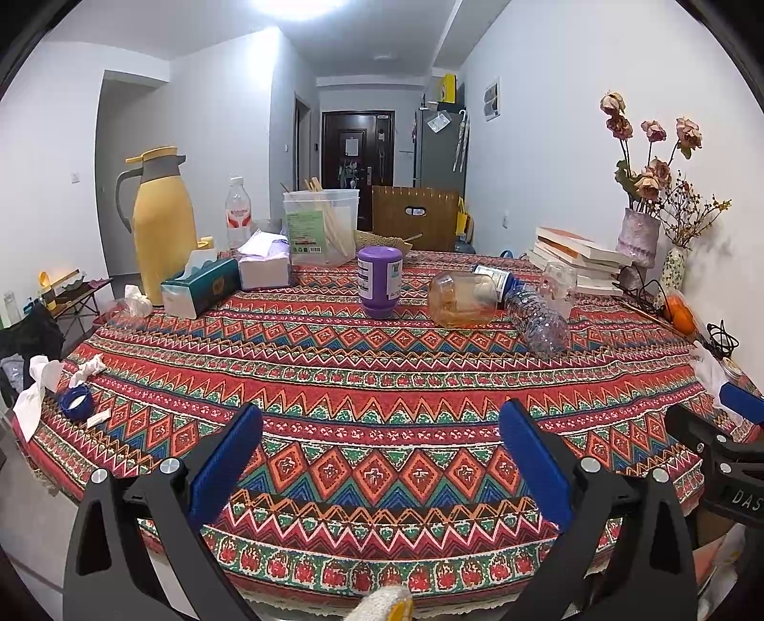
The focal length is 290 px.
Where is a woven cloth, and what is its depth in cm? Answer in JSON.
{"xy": [380, 475], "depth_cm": 20.5}
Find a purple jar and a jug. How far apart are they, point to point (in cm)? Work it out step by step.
Purple jar: pixel (380, 263), depth ≈ 38.7 cm
Jug: pixel (163, 229), depth ≈ 41.2 cm
Difference across the image ≈ 40.8 cm
Depth difference = 41.2 − 38.7 = 2.5 cm
Straight-line distance = √(difference across the image² + depth difference²) = √(40.8² + 2.5²) = 40.9 cm
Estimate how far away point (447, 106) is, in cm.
251.9
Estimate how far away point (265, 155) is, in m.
2.301
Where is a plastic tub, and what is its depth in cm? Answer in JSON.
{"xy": [322, 238], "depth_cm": 61.8}
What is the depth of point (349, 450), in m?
0.226
